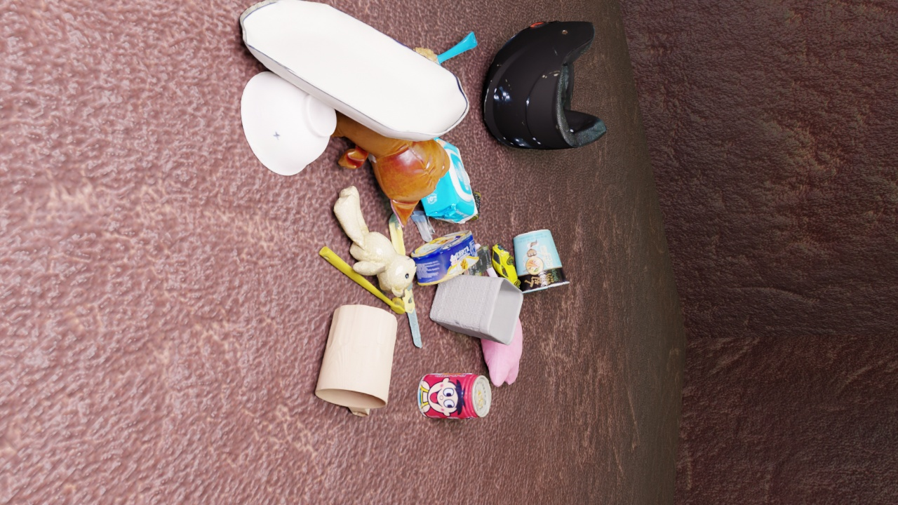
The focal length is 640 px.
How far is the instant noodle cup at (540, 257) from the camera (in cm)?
133.2
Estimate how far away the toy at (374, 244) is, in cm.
83.1
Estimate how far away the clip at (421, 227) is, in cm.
99.6
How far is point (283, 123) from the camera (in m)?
0.691
